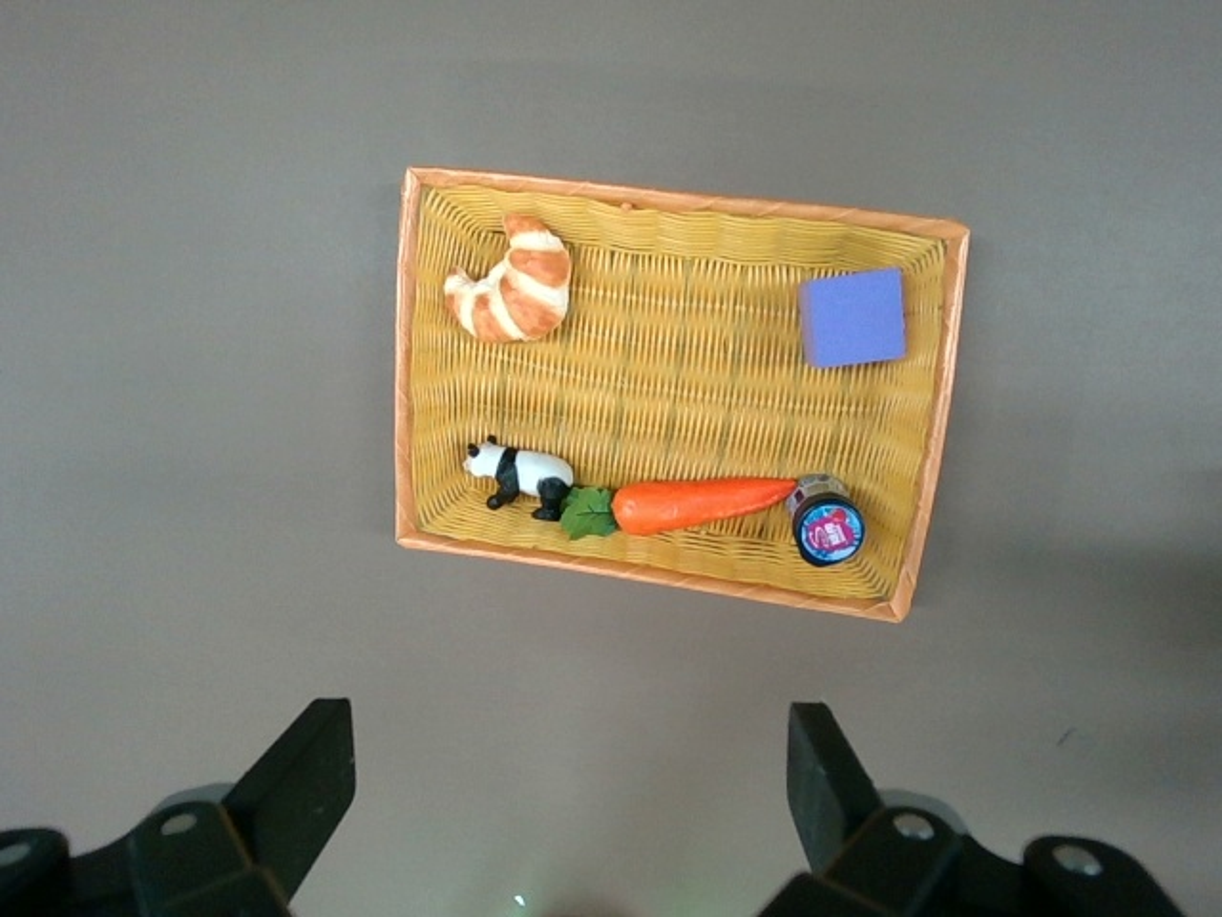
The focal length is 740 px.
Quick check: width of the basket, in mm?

The width of the basket is 279 millimetres.

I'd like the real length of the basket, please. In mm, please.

The overall length of the basket works out to 398 millimetres.

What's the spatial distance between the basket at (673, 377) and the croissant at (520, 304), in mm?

distance from the basket at (673, 377) to the croissant at (520, 304) is roughly 133 millimetres

